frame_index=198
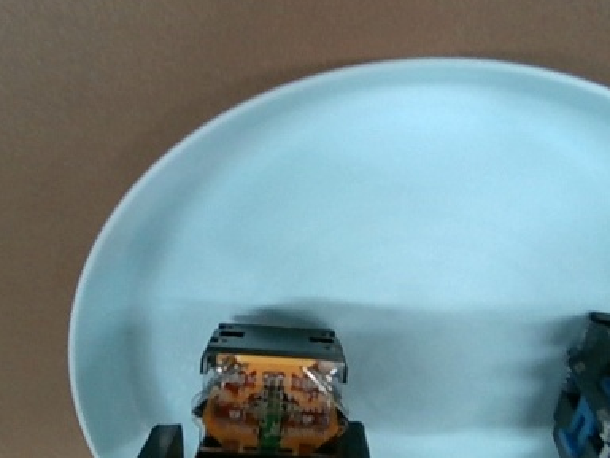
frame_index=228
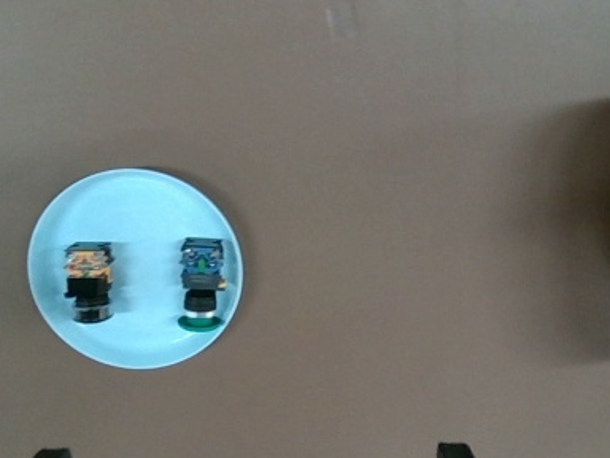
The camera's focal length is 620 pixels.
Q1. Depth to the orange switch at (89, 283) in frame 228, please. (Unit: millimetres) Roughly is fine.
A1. 520

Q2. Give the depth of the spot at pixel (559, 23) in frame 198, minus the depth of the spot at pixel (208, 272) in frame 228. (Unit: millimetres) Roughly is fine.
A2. -397

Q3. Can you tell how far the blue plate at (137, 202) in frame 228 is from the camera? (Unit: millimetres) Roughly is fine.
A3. 535

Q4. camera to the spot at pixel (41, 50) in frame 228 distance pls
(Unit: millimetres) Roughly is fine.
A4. 499

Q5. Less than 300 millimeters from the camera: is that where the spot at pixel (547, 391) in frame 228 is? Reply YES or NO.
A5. NO.

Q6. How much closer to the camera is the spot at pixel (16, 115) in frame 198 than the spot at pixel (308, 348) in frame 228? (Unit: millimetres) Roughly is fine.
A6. 430

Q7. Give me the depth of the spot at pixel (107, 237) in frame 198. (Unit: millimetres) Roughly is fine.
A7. 144

